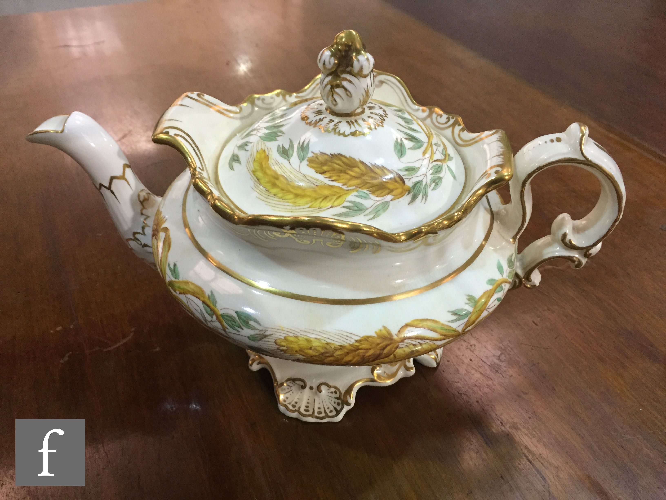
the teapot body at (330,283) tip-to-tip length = 15 cm
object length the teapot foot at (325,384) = 10 cm
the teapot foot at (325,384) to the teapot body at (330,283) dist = 9 cm
